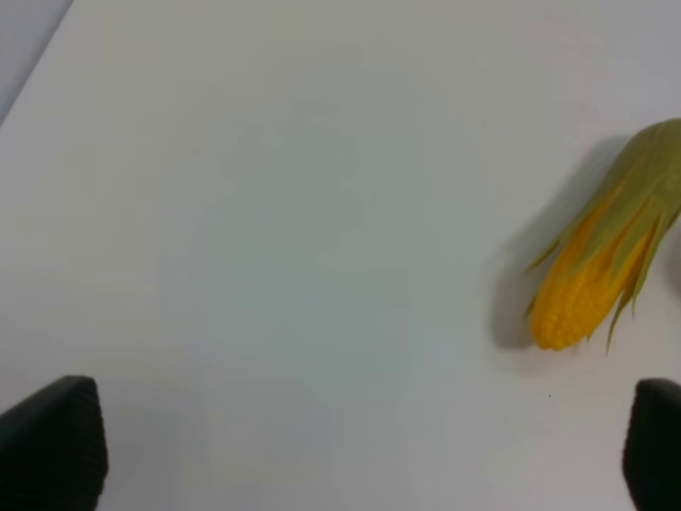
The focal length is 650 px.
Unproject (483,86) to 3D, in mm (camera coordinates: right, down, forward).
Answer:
(105, -120, 474)

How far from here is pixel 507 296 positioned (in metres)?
0.398

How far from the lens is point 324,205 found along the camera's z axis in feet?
1.404

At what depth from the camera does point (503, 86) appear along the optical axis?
0.474 metres

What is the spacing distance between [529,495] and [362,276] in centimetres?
15.3

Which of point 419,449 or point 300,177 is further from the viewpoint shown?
point 300,177

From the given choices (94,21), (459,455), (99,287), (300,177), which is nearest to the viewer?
(459,455)

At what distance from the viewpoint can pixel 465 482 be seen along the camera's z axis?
34.2 cm

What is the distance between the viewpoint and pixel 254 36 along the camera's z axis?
49.5cm

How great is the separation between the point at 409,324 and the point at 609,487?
135 mm

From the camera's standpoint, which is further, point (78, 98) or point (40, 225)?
point (78, 98)

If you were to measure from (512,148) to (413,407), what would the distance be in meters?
0.198

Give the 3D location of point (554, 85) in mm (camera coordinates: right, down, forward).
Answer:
(157, -121, 474)

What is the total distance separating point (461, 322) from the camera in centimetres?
38.8

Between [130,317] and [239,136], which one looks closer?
[130,317]

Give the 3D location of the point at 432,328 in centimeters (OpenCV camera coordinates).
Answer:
(5.6, 4.6, 38.6)

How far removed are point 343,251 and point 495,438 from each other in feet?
0.467

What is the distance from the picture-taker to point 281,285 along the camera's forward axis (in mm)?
397

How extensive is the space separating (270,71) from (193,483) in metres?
0.292

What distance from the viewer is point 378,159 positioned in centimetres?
44.6

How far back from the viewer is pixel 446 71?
0.479 meters

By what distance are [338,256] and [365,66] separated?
15.9 cm

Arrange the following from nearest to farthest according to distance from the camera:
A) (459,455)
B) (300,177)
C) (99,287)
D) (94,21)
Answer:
(459,455) → (99,287) → (300,177) → (94,21)
